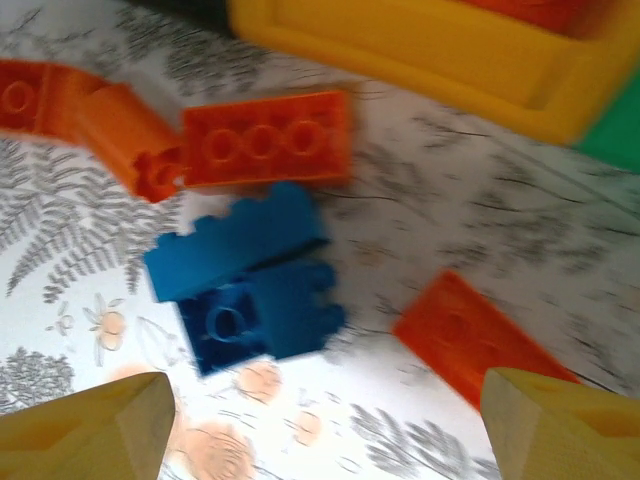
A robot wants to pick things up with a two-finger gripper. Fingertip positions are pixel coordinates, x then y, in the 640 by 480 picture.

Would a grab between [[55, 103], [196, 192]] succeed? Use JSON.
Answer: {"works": true}

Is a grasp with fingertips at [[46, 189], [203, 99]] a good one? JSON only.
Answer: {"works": false, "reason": "slips"}

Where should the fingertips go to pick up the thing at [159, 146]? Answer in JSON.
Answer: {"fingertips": [[56, 104], [202, 177]]}

